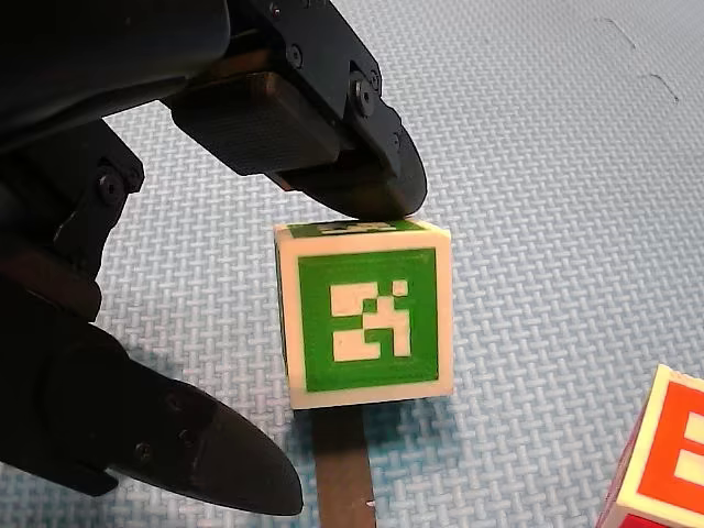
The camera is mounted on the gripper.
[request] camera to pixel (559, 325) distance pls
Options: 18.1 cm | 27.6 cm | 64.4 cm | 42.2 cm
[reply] 18.1 cm
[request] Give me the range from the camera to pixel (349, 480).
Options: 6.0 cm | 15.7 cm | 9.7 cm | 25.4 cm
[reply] 15.7 cm
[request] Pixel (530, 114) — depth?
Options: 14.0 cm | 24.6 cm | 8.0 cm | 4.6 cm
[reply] 24.6 cm
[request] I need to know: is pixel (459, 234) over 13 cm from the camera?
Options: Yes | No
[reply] Yes
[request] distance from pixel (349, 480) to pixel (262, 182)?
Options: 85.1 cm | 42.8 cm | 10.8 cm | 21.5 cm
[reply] 10.8 cm
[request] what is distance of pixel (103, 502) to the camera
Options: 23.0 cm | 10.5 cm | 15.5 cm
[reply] 15.5 cm
